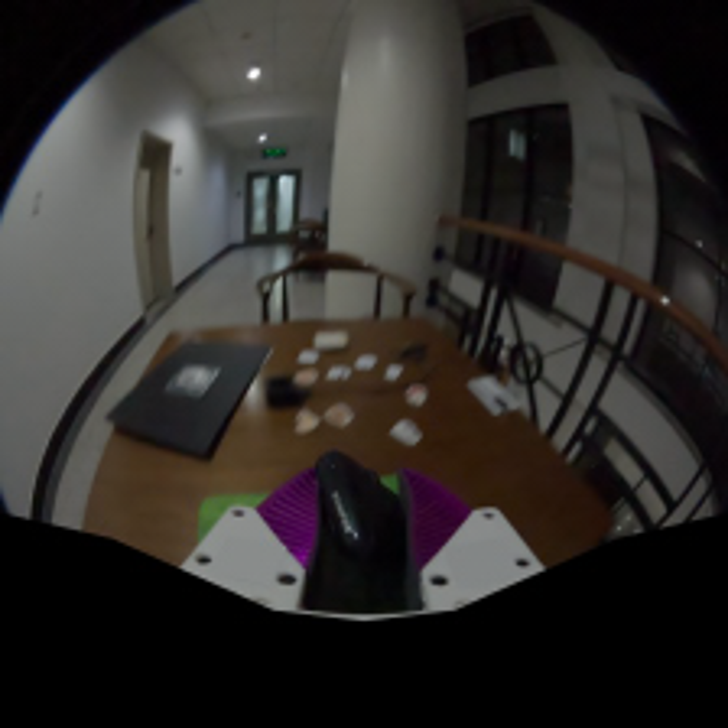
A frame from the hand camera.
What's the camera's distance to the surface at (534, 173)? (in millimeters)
The surface at (534, 173) sits about 3181 mm away.
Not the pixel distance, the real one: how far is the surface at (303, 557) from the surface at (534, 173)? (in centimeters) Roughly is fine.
approx 523 cm
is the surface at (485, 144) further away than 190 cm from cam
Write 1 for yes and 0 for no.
1
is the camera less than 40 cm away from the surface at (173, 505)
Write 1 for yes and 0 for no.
1
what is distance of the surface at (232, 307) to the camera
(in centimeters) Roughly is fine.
About 283 cm from the camera.
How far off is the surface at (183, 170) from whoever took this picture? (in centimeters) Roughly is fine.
I'd say 261 cm.
